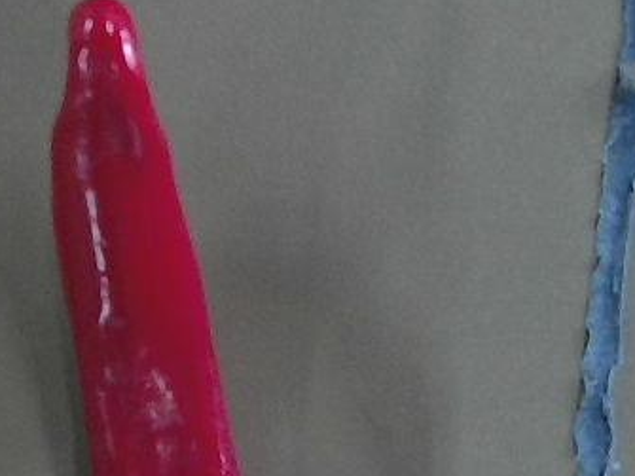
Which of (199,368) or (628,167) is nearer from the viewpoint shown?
(199,368)

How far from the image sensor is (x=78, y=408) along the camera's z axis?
0.171 m

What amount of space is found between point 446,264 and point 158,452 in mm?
68

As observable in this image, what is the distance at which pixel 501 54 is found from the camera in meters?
0.180

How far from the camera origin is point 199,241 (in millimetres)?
173

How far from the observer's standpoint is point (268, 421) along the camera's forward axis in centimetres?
17.6

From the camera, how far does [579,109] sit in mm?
183

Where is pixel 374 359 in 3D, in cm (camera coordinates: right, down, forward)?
(1.1, 2.4, 17.9)

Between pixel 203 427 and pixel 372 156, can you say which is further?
pixel 372 156

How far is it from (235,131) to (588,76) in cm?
7.1

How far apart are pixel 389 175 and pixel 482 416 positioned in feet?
0.172

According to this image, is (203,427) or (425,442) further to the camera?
(425,442)

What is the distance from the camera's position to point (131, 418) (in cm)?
15.3

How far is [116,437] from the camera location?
0.505ft

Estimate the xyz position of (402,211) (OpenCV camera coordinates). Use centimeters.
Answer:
(1.7, -0.5, 17.9)

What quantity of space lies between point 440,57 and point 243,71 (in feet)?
0.128

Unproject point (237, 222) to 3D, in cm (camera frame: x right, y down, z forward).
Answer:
(-1.6, -0.3, 17.4)

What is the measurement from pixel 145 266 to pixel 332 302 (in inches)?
1.64

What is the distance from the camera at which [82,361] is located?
156 millimetres

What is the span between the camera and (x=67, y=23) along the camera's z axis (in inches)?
6.56

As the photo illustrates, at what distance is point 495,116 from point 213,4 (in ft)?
0.197
